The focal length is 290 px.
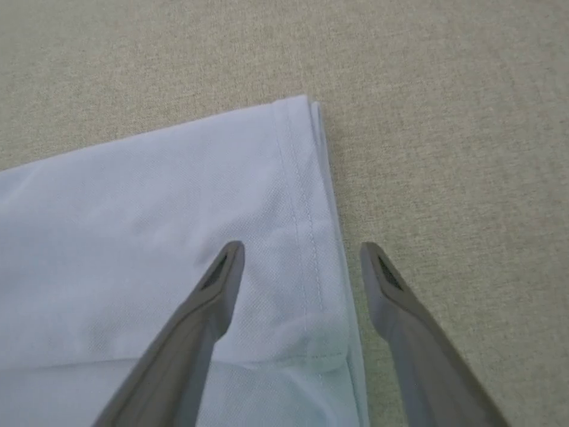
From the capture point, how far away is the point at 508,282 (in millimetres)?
120

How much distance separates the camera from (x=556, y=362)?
0.354ft

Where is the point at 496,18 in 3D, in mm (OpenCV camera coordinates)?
(124, -114, 167)

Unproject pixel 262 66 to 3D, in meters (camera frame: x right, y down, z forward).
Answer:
(-0.012, -0.086, 0.180)

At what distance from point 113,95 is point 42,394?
0.172 meters

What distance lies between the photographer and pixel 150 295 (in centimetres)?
14.9

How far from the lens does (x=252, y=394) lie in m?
0.129

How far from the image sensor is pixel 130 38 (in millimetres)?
214

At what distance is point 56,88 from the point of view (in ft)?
0.685

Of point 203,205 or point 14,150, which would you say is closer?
point 203,205

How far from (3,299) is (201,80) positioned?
0.165 meters

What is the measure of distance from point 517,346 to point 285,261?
0.107 meters

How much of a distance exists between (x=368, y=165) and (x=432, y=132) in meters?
0.037

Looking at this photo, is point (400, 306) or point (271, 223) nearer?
point (400, 306)

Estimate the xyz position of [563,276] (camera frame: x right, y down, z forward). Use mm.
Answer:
(123, 27, 117)

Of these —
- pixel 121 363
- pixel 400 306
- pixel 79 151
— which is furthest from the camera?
pixel 79 151

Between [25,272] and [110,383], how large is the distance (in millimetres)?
80

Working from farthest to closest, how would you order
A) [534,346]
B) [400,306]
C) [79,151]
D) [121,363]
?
[79,151], [121,363], [534,346], [400,306]

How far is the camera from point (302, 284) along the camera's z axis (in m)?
0.131

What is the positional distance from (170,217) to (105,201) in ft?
0.132

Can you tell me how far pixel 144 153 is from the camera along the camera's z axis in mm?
172

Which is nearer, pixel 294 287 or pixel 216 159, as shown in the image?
pixel 294 287

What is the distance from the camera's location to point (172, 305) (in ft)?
0.475
